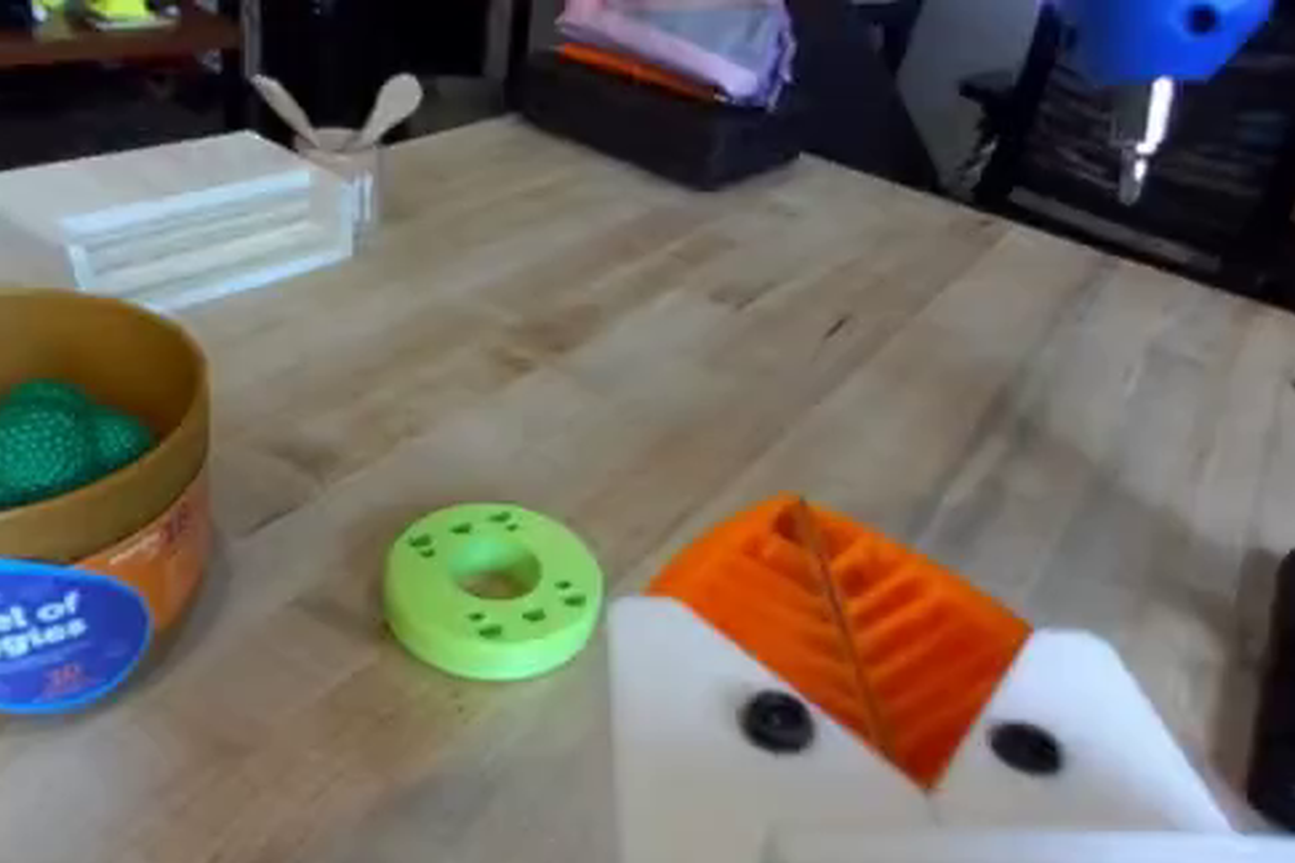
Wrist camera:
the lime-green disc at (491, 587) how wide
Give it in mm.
85 millimeters
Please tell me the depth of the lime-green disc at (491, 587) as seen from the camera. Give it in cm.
It's 40.5 centimeters away.
